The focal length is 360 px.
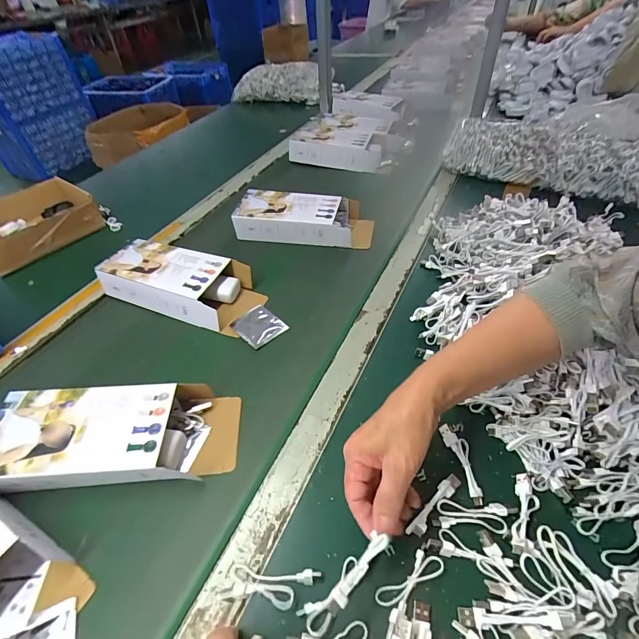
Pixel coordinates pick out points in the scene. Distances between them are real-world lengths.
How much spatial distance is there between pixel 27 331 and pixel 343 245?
1.703 ft

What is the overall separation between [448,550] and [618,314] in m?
0.25

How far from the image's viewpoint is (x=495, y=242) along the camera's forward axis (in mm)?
547

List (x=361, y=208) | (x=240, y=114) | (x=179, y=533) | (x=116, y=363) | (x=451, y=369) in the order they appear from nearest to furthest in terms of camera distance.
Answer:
1. (x=451, y=369)
2. (x=179, y=533)
3. (x=116, y=363)
4. (x=361, y=208)
5. (x=240, y=114)

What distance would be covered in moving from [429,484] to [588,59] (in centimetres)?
123.3

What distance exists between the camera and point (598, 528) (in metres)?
0.33

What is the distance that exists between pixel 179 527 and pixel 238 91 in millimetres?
1336

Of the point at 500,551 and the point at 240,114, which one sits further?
the point at 240,114

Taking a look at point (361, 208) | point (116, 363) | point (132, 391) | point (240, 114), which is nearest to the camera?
point (132, 391)

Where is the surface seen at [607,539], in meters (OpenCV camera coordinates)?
(0.265, 0.202, 0.331)

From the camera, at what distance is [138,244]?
610 mm

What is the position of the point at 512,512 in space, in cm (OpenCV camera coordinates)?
(18.3, 18.3, 34.1)

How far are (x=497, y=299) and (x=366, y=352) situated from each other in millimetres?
191

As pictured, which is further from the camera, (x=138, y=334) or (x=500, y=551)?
(x=138, y=334)

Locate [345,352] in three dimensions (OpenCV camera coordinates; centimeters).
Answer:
(3.5, 4.4, 48.4)

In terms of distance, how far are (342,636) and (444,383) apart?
21.7 centimetres

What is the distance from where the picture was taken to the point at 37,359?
515mm

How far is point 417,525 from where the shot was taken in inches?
12.93

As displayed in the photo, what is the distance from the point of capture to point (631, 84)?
941 millimetres

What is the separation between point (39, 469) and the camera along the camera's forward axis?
1.154 feet

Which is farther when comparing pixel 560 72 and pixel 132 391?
pixel 560 72

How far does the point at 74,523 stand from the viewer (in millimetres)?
364

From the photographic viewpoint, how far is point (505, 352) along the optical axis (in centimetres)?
32.0
